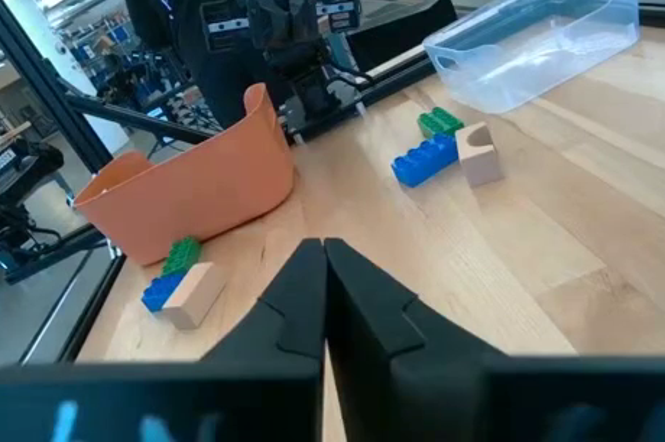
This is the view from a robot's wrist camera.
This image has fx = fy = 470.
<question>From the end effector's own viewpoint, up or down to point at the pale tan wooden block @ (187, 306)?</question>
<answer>Down</answer>
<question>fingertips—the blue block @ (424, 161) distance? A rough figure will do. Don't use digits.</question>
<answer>Thirty-seven centimetres</answer>
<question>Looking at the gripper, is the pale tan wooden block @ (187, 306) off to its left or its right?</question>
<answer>Left</answer>
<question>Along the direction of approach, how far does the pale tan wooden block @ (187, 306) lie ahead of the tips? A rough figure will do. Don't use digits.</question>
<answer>Twenty-seven centimetres</answer>
